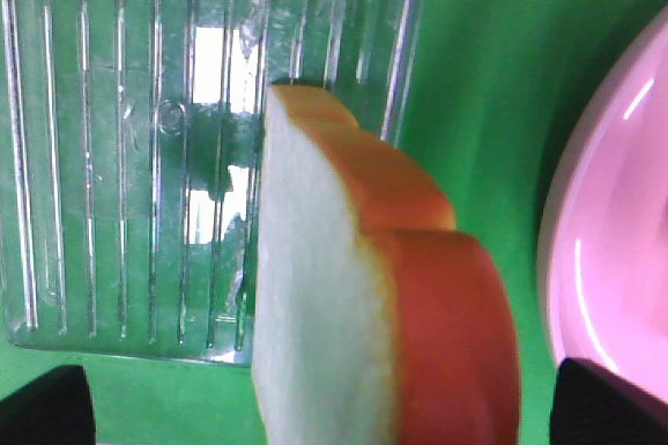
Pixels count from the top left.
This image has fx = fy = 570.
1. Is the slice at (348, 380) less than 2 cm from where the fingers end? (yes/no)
no
